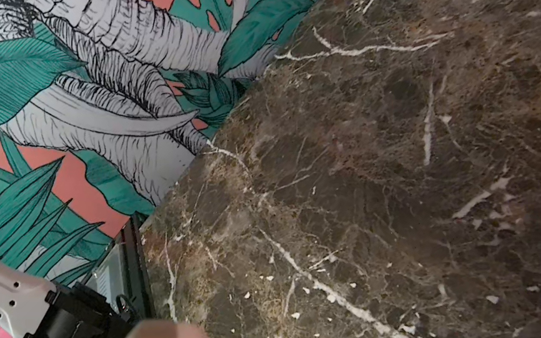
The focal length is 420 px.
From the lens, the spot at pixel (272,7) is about 74.1 cm away.
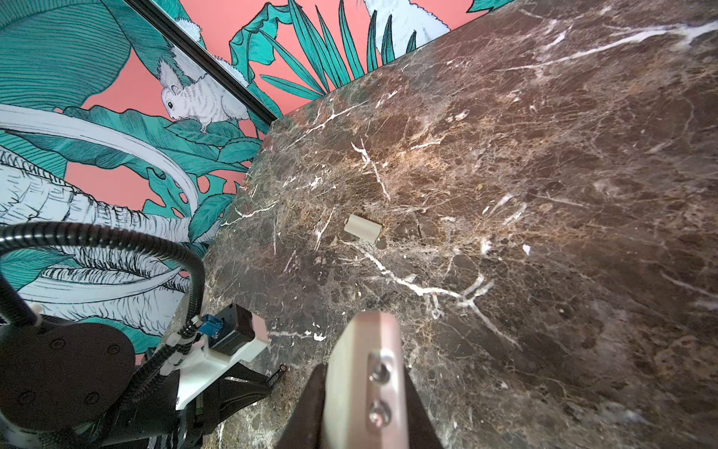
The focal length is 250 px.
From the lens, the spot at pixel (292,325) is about 34.4 cm away.
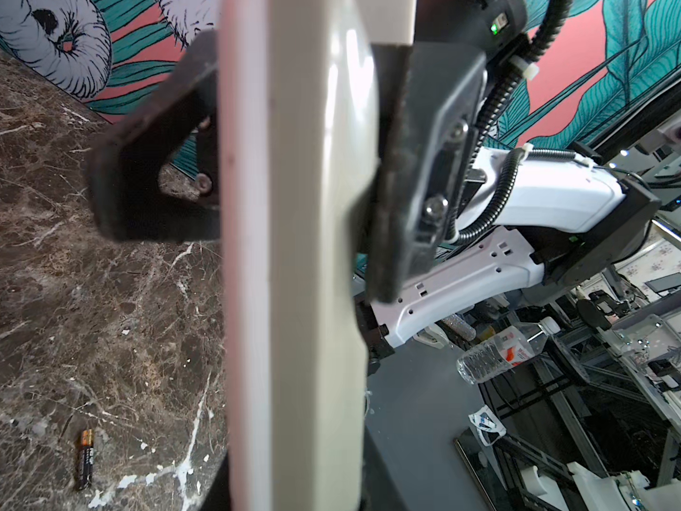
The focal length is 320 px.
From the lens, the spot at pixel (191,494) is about 31.1 cm away.
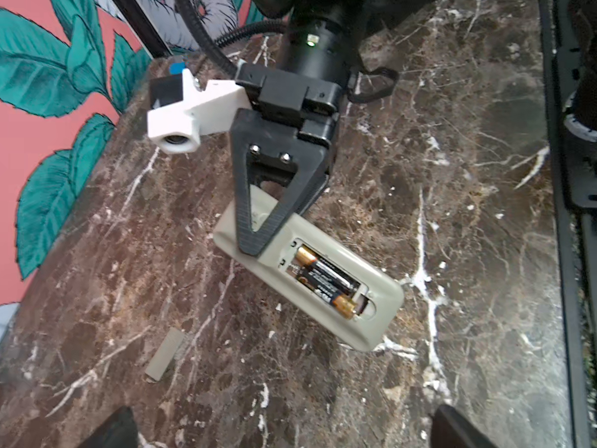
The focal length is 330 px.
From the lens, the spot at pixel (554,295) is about 29.6 cm away.
